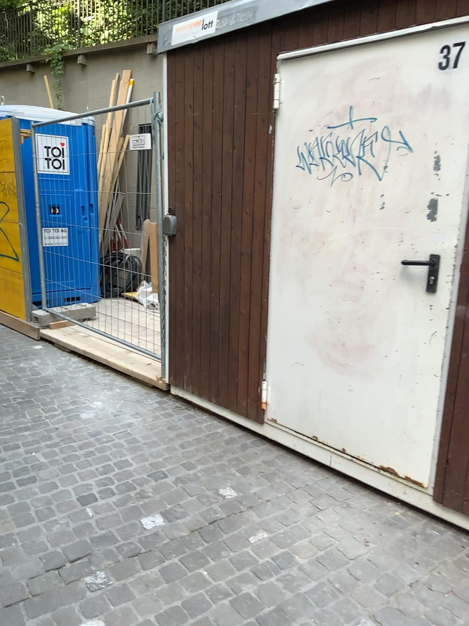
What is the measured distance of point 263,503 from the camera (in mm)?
2549

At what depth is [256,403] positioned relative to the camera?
10.3 feet

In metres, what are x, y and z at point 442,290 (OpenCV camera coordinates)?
(0.88, -0.09, 2.22)

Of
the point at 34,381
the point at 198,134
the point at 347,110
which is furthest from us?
the point at 34,381

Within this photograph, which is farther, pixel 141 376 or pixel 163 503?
pixel 141 376

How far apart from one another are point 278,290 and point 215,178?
81 centimetres

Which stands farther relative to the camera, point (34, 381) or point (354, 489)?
point (34, 381)

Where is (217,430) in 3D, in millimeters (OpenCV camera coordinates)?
(-116, 763, 3332)

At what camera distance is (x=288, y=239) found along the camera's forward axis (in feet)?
9.17

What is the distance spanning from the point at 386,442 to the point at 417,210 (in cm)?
111

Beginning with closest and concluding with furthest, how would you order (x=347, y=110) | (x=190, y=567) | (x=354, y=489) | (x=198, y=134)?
1. (x=190, y=567)
2. (x=347, y=110)
3. (x=354, y=489)
4. (x=198, y=134)

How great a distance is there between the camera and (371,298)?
97.5 inches

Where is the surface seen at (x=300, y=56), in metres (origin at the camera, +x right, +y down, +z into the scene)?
(0.32, -1.26, 2.58)

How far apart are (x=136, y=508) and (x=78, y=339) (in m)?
2.66

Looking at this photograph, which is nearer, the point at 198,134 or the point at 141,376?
the point at 198,134

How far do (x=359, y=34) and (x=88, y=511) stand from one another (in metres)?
2.52

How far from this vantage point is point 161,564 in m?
2.12

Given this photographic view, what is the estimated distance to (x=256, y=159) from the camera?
9.42 ft

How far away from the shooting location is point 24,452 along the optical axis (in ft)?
9.70

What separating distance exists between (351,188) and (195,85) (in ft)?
4.28

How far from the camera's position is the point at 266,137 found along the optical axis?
9.20 ft

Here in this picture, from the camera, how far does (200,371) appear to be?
11.5 ft

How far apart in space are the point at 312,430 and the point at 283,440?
22 cm
